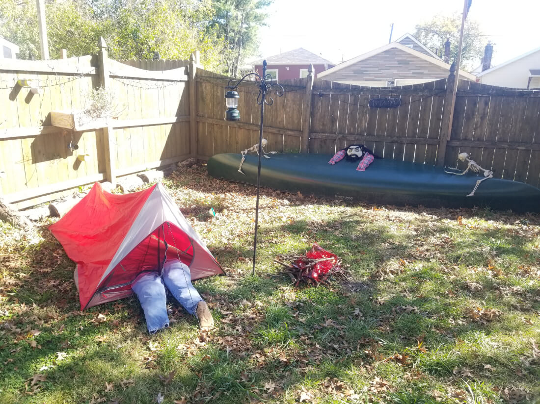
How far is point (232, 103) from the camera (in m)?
4.47
